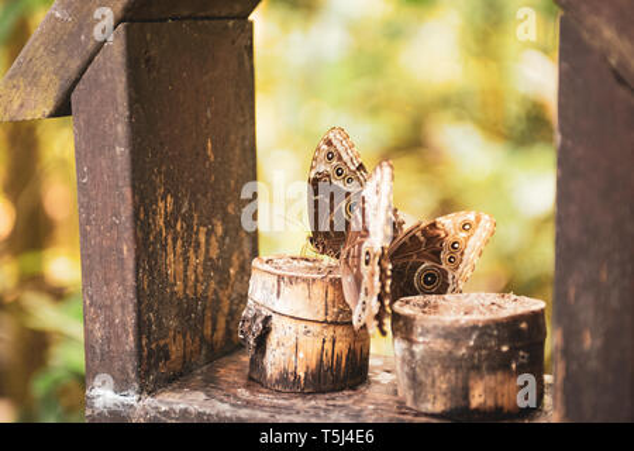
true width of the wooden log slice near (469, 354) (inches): 3.1
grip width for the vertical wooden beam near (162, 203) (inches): 3.7
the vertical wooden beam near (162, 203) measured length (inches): 9.3
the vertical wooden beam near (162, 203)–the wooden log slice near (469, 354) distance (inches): 8.0
